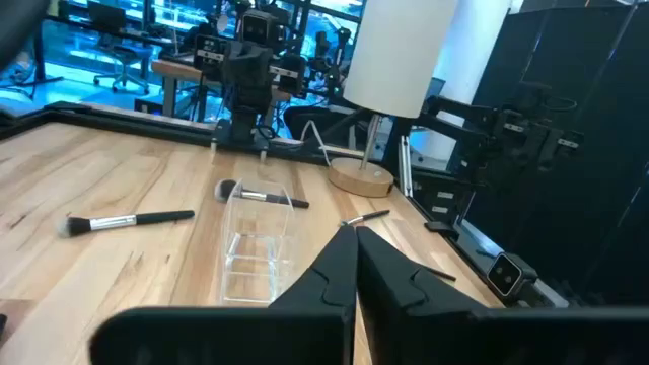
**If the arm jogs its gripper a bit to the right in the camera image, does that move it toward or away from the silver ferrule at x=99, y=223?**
away from

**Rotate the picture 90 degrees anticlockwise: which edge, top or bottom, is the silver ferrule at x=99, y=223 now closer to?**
bottom

